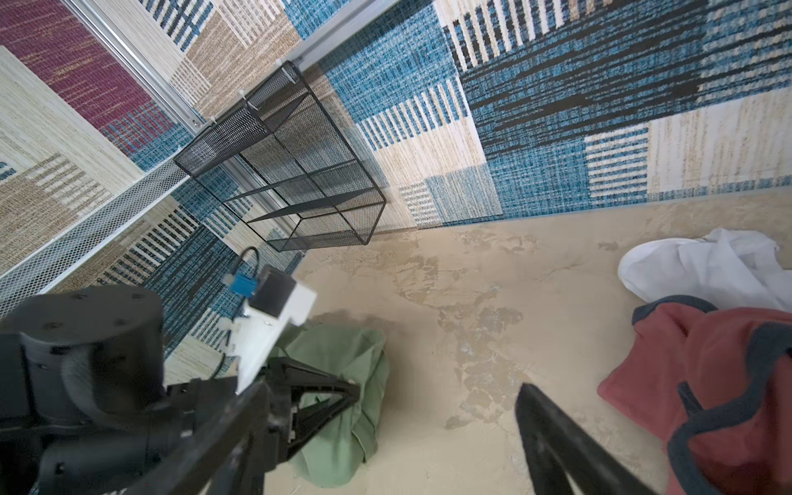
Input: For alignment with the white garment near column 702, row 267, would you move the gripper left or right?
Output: Right
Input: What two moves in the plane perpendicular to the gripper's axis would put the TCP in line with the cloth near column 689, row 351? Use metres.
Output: 0.222 metres right, then 0.071 metres down
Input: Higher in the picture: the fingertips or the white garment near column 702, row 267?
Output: The white garment near column 702, row 267
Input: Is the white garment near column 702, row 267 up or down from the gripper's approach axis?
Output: Down
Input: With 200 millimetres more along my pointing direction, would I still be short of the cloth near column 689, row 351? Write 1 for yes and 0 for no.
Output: 0
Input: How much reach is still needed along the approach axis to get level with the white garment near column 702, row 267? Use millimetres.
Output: Around 184 millimetres
